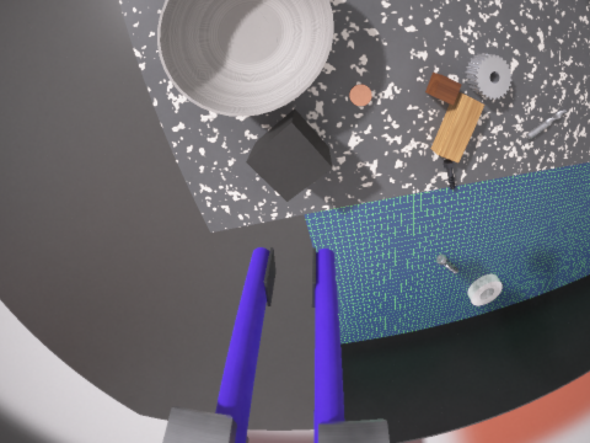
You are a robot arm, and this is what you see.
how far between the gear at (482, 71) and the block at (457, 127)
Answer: Close to 2.8 in.
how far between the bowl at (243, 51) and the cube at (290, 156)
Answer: Close to 4.8 in.
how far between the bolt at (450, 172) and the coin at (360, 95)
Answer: Close to 5.8 in.
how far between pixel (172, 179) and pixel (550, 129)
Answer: Close to 51.2 in.
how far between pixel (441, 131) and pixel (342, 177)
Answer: Close to 5.2 in.
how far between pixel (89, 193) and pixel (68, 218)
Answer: Close to 12.7 in.
